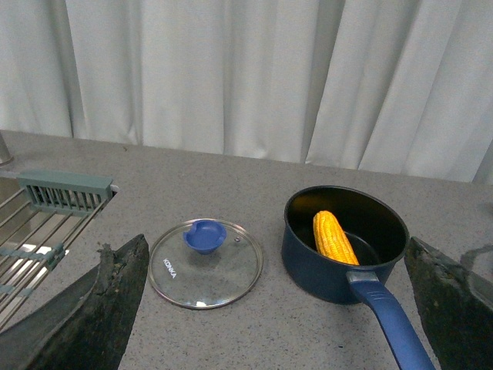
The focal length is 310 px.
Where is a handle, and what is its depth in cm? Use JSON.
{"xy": [406, 338], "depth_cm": 26.5}
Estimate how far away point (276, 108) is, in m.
0.657
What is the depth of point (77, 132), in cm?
78.2
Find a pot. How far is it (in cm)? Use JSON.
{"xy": [375, 230], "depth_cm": 47.8}
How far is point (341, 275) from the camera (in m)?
0.369
